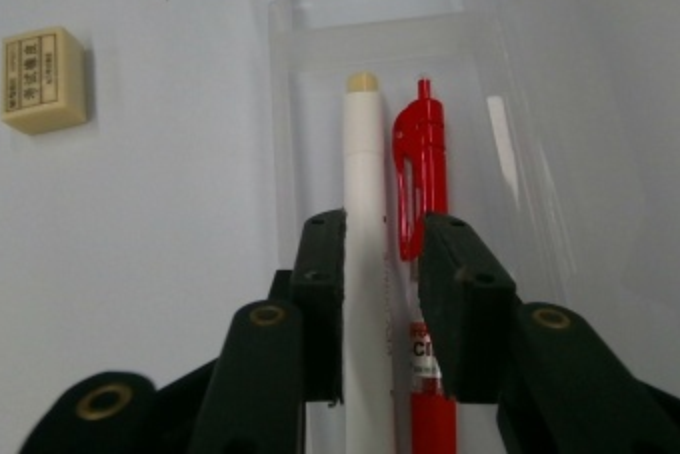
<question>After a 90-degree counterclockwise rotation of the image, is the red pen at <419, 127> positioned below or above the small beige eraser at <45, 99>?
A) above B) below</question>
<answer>A</answer>
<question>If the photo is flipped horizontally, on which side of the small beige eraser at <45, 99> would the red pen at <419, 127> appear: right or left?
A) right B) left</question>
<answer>B</answer>
